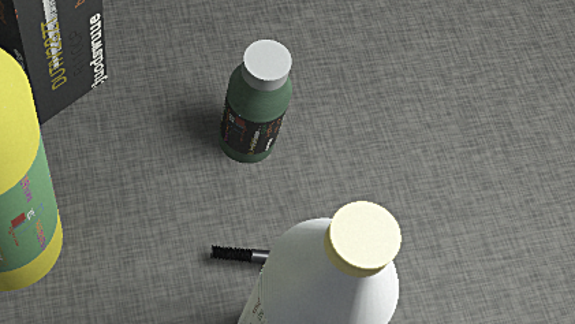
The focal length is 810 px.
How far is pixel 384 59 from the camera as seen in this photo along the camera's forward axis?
0.65 meters

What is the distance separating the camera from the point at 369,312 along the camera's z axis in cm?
38.3

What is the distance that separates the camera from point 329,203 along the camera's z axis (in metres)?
0.59

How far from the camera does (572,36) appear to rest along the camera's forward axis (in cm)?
69.3

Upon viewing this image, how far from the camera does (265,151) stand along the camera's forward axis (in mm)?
584

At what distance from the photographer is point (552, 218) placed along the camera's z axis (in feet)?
2.02

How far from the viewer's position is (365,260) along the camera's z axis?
0.34 meters

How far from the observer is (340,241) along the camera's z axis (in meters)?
0.35
